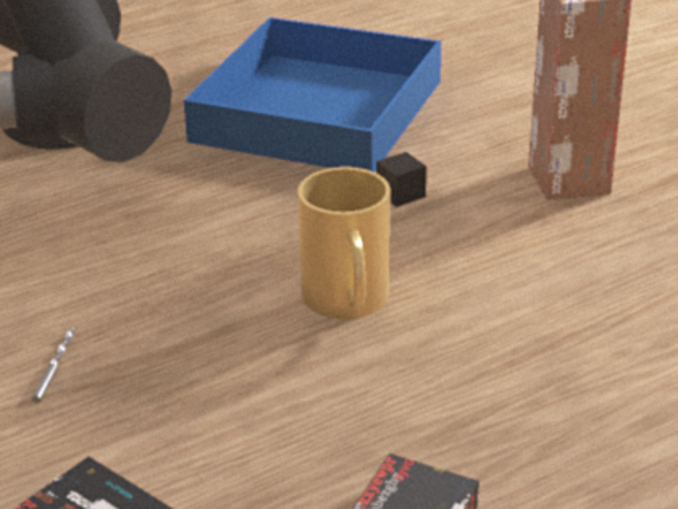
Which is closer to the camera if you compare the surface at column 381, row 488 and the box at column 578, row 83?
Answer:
The surface at column 381, row 488.
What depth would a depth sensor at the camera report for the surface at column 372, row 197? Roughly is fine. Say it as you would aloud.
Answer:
One hundred twenty-five centimetres.
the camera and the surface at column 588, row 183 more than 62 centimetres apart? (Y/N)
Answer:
Y.
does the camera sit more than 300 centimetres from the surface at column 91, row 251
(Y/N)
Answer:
N.
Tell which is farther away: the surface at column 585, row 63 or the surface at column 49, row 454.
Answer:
The surface at column 585, row 63.
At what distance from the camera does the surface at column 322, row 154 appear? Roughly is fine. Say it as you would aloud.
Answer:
One hundred forty-five centimetres.
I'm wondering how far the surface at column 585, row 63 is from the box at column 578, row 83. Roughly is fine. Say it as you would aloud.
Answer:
Two centimetres.
